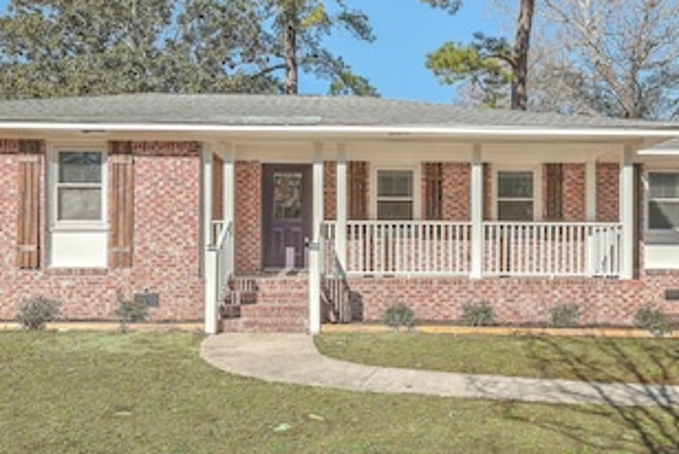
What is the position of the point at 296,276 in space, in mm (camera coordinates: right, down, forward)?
(-690, 830, 10217)

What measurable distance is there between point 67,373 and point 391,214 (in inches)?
282

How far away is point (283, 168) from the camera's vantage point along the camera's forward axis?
12.4 meters

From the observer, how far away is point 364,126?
9.81 m

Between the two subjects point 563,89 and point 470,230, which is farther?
point 563,89

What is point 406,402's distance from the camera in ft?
18.3

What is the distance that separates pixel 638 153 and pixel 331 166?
5708 millimetres

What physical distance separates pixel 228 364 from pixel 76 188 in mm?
5320

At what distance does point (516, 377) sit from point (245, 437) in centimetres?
322

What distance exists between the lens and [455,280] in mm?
10018

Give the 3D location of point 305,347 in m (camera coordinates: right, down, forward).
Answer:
(-0.43, 1.57, 8.01)

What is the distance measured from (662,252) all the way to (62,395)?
416 inches

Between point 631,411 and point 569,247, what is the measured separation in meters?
5.38

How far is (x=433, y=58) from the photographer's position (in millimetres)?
18933

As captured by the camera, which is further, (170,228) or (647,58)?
(647,58)

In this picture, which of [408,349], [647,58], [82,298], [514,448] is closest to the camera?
[514,448]

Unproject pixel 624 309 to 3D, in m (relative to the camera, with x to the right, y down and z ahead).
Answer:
(4.67, 1.36, 9.97)

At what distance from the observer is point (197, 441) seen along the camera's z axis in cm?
450

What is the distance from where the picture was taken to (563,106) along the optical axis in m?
24.9

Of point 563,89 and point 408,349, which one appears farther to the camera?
point 563,89

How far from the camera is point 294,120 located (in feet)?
33.1

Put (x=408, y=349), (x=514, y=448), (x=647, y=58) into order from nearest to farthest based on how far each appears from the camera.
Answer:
1. (x=514, y=448)
2. (x=408, y=349)
3. (x=647, y=58)

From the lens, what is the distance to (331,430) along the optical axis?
15.7 ft
